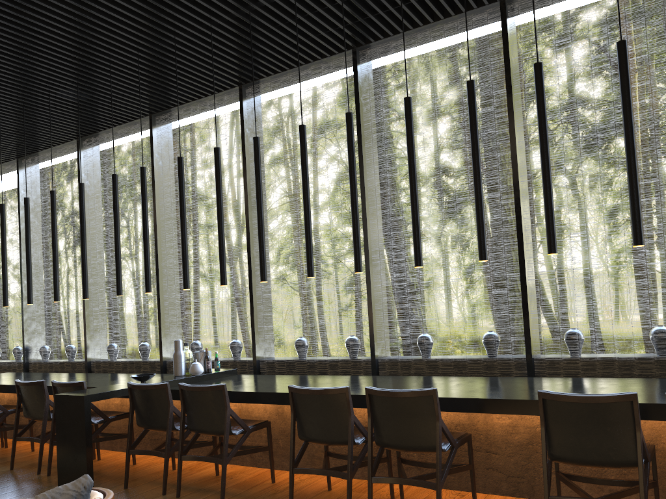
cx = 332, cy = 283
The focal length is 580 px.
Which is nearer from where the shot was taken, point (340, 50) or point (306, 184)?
point (306, 184)

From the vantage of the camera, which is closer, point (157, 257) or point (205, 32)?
point (205, 32)

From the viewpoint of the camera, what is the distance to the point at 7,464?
5545mm

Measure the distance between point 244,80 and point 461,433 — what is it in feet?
15.5

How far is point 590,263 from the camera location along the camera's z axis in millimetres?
4734

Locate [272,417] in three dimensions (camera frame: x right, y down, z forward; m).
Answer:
(-0.50, 1.12, 4.83)

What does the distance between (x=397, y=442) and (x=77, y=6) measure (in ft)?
14.3

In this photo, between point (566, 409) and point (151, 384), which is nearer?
point (566, 409)

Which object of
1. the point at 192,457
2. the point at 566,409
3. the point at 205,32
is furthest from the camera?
the point at 205,32

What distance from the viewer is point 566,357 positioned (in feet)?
15.8

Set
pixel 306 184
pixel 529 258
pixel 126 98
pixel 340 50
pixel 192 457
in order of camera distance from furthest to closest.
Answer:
pixel 126 98 → pixel 340 50 → pixel 529 258 → pixel 306 184 → pixel 192 457

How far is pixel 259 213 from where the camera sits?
195 inches

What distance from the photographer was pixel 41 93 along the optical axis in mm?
6516

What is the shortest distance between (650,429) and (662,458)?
170 millimetres

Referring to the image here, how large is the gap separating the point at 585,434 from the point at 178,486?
112 inches

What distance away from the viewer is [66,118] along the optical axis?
7342 millimetres

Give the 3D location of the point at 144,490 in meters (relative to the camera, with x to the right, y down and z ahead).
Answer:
(-1.45, 1.60, 4.43)

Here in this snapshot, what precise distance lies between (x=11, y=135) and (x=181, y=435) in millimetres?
5792

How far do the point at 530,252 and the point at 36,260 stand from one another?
7.24 meters

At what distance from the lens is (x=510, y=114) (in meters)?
5.02

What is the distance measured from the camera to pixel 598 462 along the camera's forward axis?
288 centimetres

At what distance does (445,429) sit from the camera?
10.9 ft

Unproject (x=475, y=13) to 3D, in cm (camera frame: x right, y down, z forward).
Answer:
(130, -247, 525)
